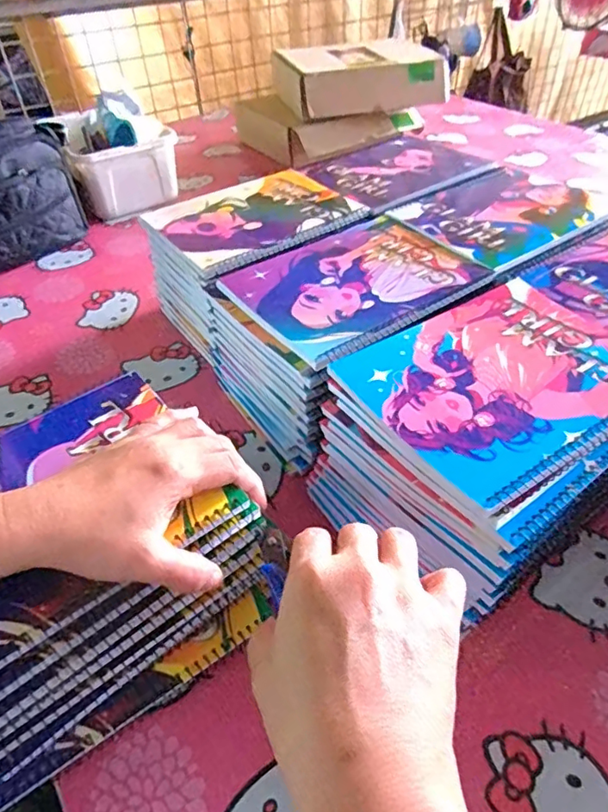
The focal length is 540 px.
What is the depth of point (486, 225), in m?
0.55
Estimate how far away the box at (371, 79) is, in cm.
101.7
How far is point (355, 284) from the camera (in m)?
0.47
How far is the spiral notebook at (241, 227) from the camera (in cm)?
56.6
